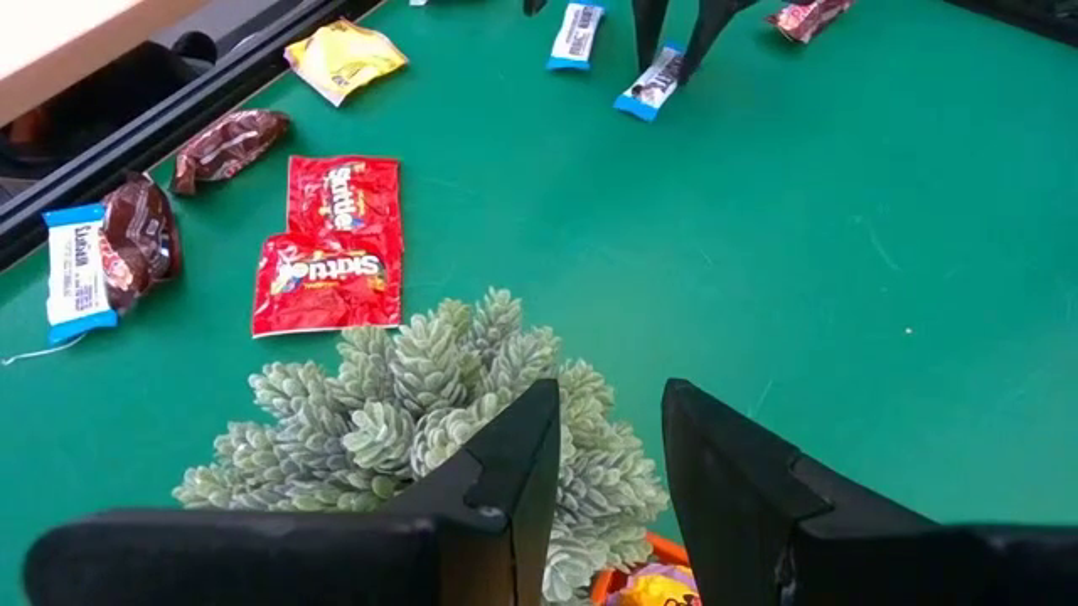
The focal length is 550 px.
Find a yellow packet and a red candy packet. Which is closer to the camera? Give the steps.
Yellow packet: pixel (346, 56), depth ≈ 41.4 cm
Red candy packet: pixel (327, 283), depth ≈ 31.8 cm
Compare the depths: 31.8 < 41.4
Closer to the camera: red candy packet
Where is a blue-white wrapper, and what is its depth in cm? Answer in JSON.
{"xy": [76, 305], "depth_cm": 30.6}
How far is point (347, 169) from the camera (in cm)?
36.8
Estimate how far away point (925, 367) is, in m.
0.324
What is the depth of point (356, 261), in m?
0.329
